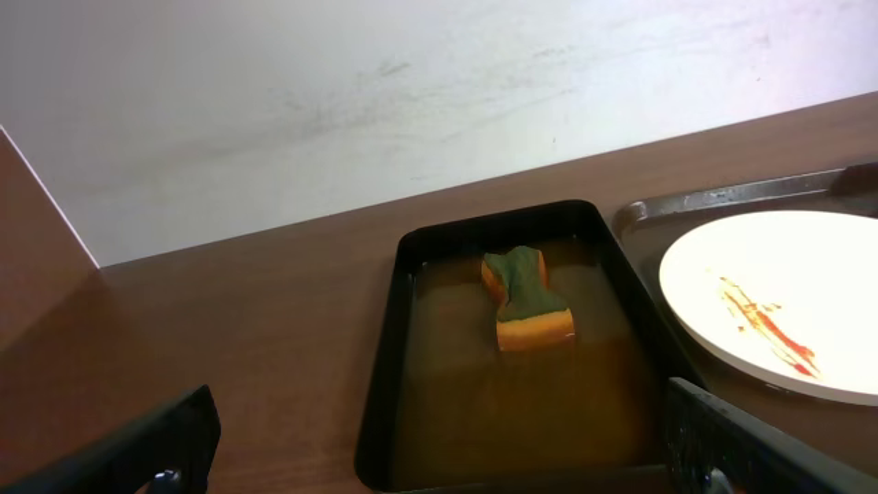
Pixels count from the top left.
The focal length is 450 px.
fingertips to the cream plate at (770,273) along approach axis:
8.6 inches.
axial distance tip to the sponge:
7.9 inches.
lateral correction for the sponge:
Right.
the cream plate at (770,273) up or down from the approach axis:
Down.
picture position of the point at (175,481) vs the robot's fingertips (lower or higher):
Lower.
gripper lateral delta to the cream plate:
Right 9.7 inches.
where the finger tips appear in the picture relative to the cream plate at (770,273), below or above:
Below.
